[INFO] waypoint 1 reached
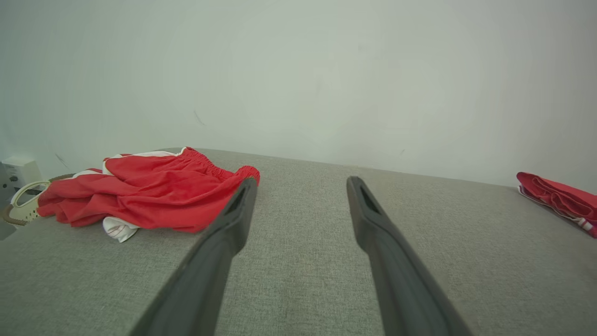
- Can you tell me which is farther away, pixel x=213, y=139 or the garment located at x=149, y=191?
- That's pixel x=213, y=139.
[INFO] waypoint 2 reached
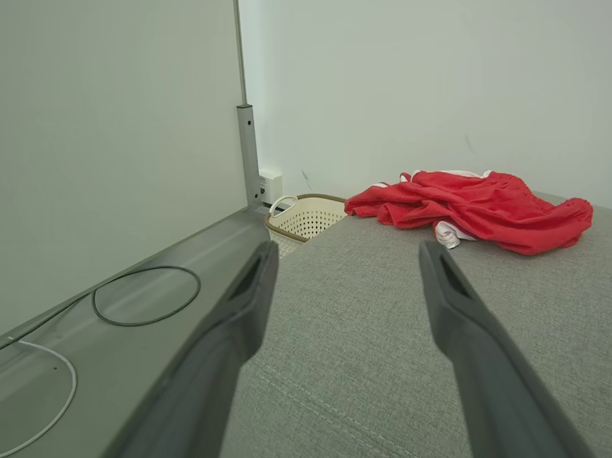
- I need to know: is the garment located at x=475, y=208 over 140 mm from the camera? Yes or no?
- Yes.
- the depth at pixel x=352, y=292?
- Depth: 329 mm.
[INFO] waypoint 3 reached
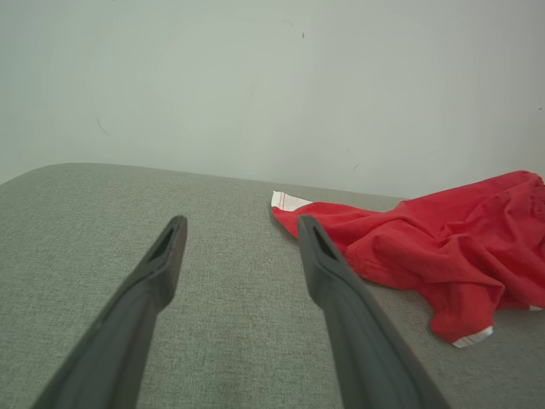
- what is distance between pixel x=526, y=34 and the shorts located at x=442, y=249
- Roughly 608 mm.
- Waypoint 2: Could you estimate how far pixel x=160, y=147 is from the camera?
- Depth: 799 mm.
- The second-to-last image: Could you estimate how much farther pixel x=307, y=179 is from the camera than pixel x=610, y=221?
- 617 mm farther.
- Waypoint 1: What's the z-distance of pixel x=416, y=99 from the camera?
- About 573 mm from the camera.
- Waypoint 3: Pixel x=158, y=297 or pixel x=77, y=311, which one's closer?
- Pixel x=158, y=297.
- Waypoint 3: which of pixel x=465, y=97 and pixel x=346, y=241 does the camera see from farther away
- Pixel x=465, y=97, by depth.
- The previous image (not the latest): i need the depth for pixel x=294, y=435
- I'd say 233 mm.
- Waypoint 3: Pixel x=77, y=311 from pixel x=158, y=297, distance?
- Close to 163 mm.
